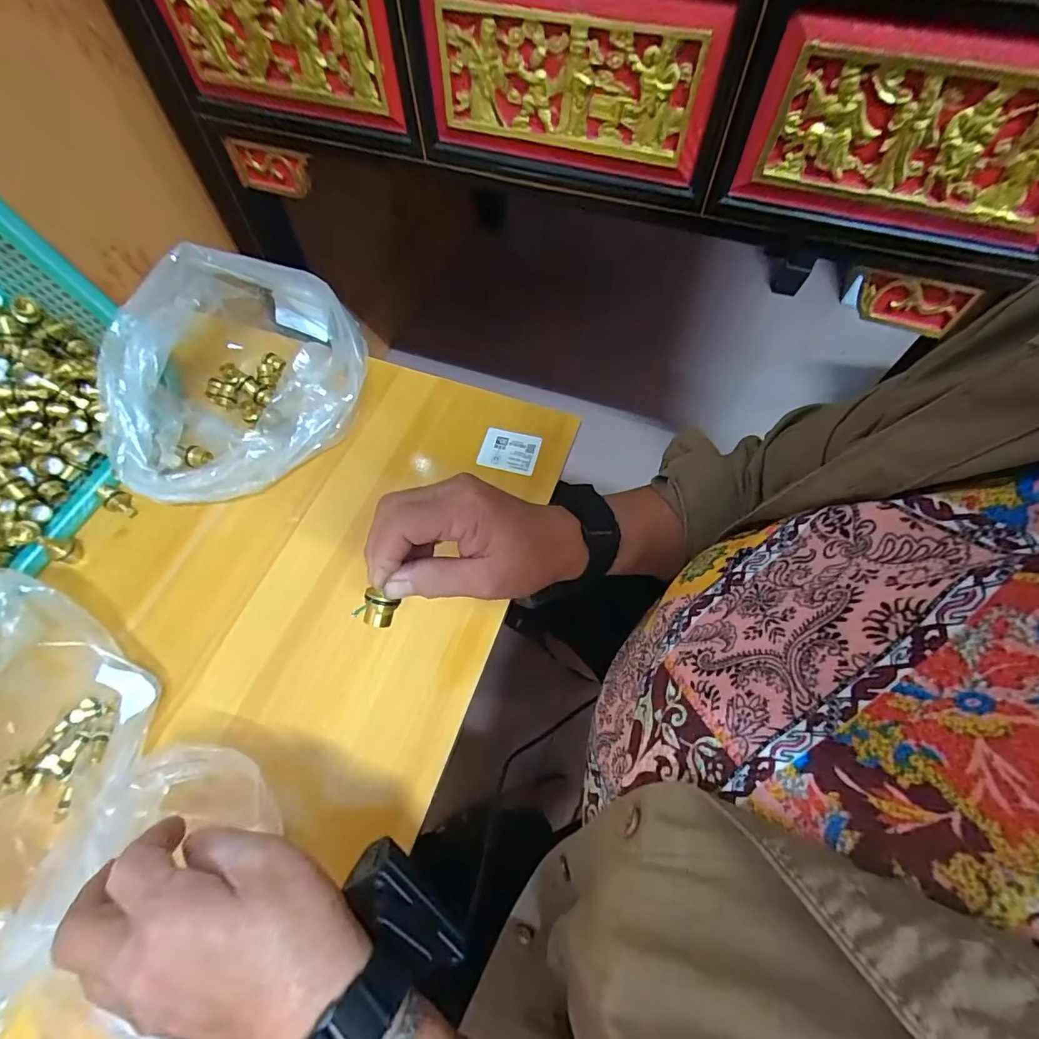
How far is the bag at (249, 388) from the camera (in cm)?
47.2
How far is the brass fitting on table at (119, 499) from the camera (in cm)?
46.6
